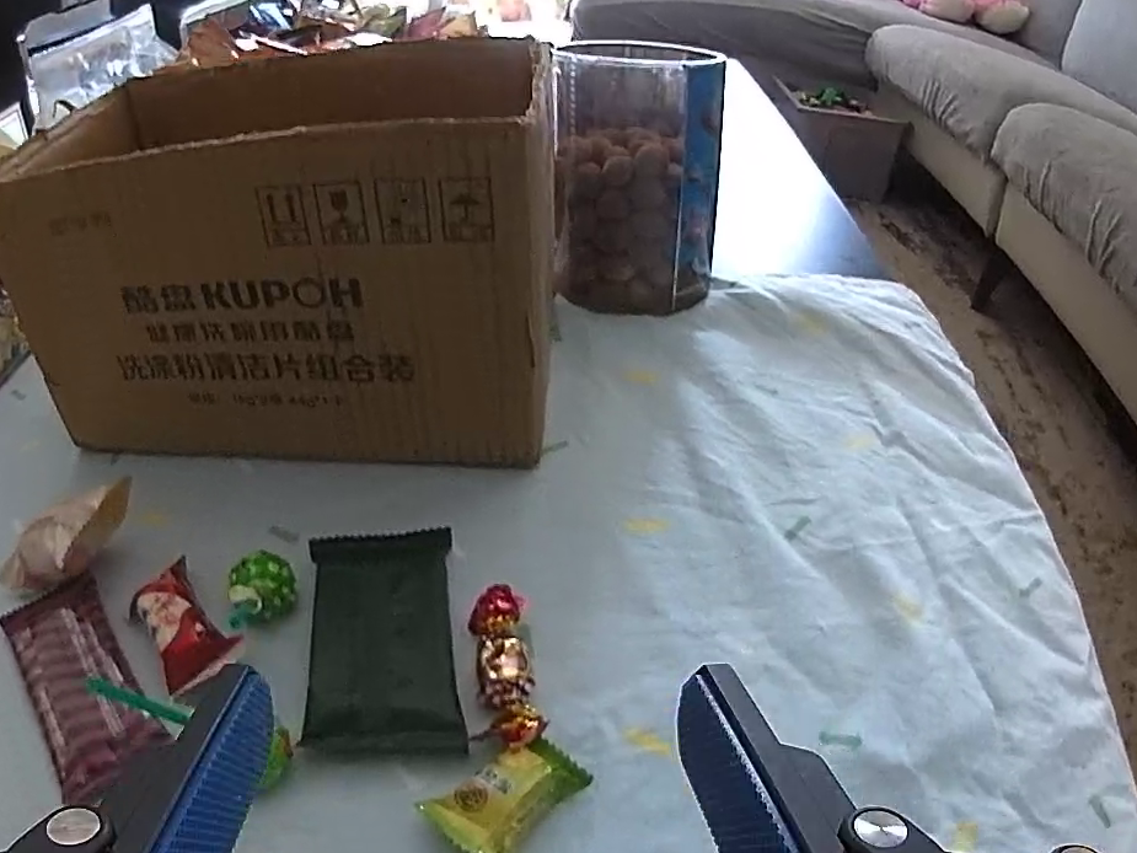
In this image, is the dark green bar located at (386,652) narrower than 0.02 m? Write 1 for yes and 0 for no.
0
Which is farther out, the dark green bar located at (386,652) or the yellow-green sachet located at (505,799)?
The dark green bar
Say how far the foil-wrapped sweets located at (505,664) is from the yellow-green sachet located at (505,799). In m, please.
0.043 m
